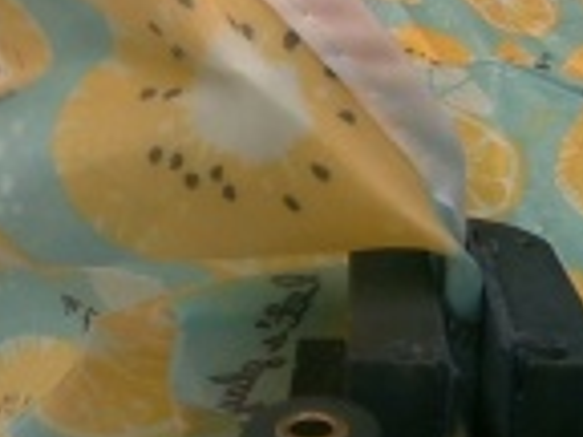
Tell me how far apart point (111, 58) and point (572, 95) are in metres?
0.16

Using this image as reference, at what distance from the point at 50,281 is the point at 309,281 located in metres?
0.06

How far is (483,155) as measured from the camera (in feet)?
0.82

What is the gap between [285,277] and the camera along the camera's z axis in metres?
0.13

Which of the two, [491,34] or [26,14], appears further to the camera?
[491,34]

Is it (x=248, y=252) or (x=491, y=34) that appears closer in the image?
(x=248, y=252)

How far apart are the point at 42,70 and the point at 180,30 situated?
0.159ft

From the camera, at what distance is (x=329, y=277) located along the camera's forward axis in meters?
0.12

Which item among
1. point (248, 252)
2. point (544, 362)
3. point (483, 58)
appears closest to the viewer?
point (544, 362)

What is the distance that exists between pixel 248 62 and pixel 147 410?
0.07 meters

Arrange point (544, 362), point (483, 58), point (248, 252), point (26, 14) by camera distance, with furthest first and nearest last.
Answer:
1. point (483, 58)
2. point (26, 14)
3. point (248, 252)
4. point (544, 362)

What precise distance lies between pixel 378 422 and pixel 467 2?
0.28 meters

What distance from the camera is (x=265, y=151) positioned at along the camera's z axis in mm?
108

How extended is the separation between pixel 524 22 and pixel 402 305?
0.27 meters

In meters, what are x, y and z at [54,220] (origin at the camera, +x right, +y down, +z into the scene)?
(-0.036, 0.000, 0.140)

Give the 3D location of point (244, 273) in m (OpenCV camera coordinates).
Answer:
(-0.007, 0.008, 0.132)

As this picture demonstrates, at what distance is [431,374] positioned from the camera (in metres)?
0.08

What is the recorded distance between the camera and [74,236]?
0.14 metres

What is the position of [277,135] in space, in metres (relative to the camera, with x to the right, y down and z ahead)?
(-0.001, -0.010, 0.106)

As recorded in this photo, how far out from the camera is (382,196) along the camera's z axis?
10.2 centimetres

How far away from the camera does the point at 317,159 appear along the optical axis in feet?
0.34

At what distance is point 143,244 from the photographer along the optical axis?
131 mm

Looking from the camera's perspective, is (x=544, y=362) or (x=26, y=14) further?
(x=26, y=14)
